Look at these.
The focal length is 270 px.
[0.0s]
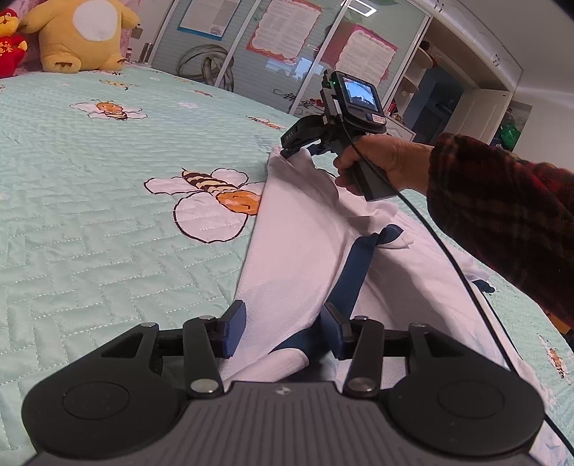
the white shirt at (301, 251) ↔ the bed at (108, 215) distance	15.7 cm
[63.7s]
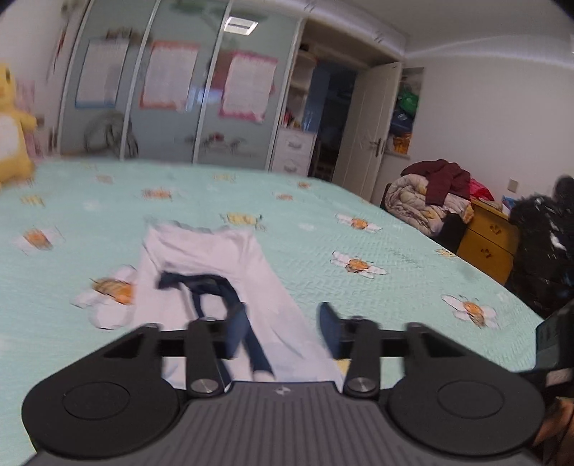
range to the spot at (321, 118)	434.7 cm
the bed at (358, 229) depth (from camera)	91.6 cm
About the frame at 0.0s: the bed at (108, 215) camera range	16.4 cm
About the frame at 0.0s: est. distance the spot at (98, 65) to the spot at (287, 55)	156.4 cm
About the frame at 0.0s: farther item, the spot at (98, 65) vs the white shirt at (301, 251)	the spot at (98, 65)
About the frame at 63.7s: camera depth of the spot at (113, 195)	73.9 cm
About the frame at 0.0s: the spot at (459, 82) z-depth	227.7 cm
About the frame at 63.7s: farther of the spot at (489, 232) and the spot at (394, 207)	the spot at (394, 207)
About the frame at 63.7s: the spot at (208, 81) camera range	189.9 cm
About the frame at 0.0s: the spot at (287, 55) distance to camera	174.8 cm
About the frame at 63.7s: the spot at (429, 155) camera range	217.0 cm
